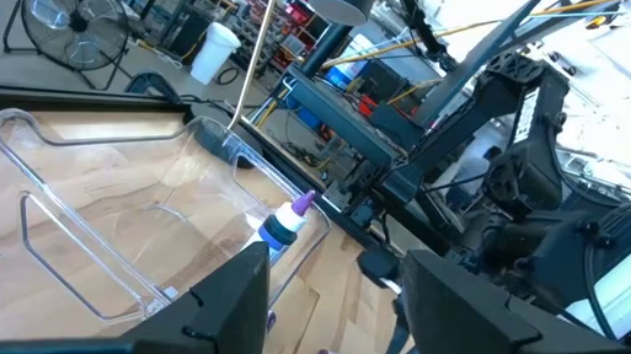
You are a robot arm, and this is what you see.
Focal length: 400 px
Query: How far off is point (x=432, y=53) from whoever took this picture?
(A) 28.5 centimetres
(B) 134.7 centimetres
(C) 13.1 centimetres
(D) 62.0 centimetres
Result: B
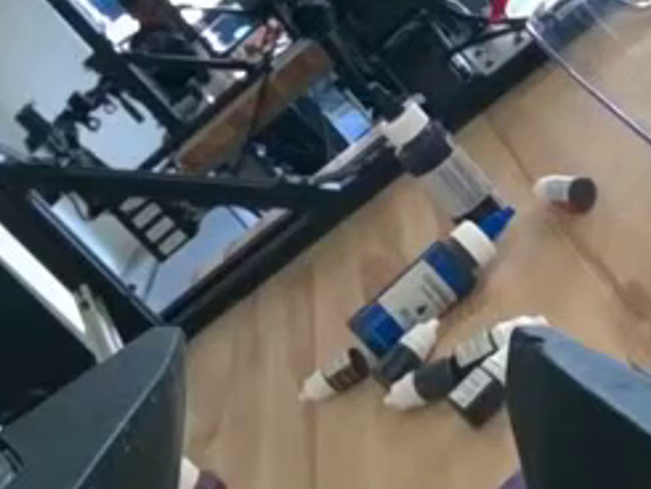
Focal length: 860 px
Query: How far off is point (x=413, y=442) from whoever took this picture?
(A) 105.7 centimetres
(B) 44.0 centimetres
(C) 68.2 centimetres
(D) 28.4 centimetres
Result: B
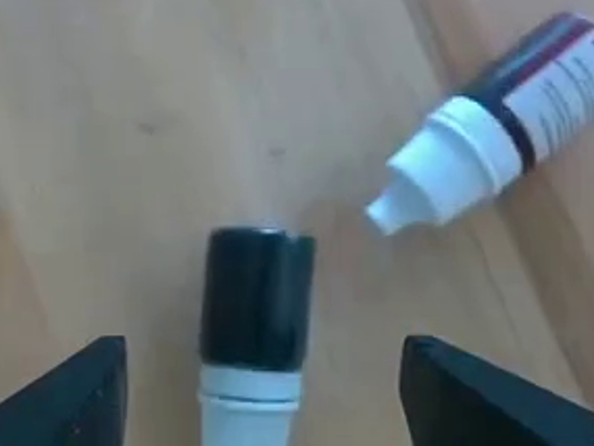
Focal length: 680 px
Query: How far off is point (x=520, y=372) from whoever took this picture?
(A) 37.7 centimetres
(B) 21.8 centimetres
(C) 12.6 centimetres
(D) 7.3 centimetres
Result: C
